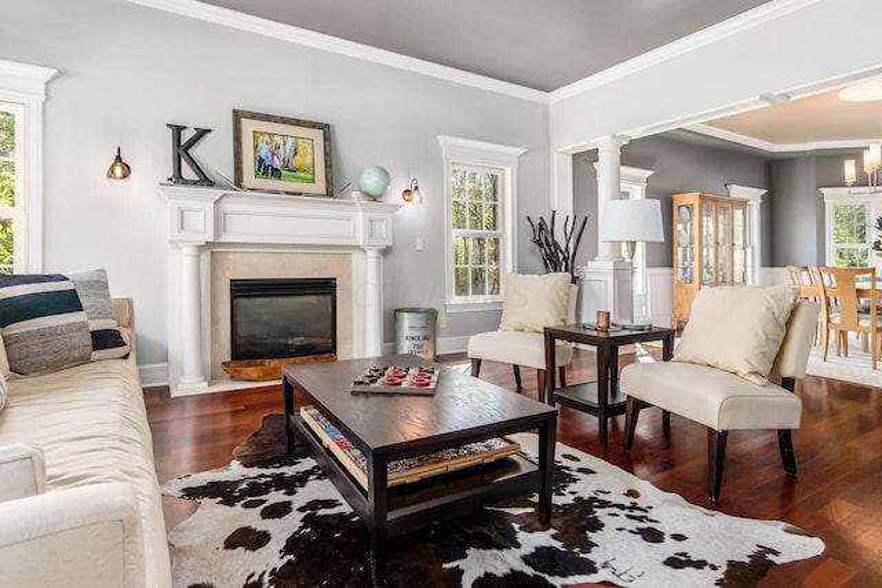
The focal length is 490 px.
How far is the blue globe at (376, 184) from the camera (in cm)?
432.4
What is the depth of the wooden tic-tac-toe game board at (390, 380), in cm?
195.6
